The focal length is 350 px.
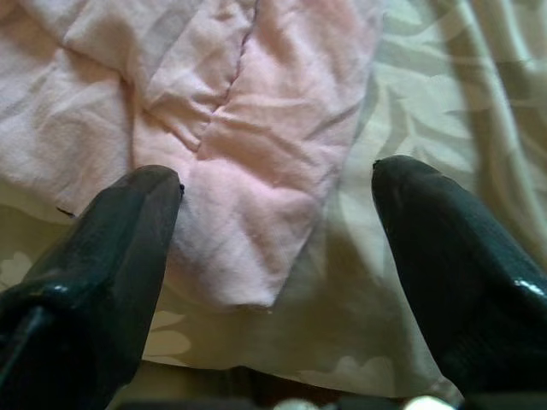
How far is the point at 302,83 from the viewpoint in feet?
0.348

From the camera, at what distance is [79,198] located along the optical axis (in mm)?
104

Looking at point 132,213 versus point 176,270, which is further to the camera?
point 176,270

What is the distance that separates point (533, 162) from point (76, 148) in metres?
0.156

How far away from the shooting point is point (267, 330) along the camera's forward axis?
0.124 metres

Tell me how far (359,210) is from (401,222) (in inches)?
1.36

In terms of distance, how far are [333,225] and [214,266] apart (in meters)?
0.043

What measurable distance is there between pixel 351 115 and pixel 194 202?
58 millimetres

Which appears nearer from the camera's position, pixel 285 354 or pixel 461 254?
pixel 461 254

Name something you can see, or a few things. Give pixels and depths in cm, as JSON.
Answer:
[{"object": "floral sheet", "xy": [411, 111], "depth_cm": 12.7}]

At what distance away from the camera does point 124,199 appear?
0.071 meters

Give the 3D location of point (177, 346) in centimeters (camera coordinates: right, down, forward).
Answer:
(-3.8, 5.9, 14.0)

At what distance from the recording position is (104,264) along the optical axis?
0.057 meters

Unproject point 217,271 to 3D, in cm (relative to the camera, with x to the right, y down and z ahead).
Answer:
(-1.5, 2.0, 9.9)

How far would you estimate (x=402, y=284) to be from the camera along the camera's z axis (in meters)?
0.086

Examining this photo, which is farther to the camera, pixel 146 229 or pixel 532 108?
pixel 532 108

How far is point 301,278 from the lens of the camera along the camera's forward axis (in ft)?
0.384

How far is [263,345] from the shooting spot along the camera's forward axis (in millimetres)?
129
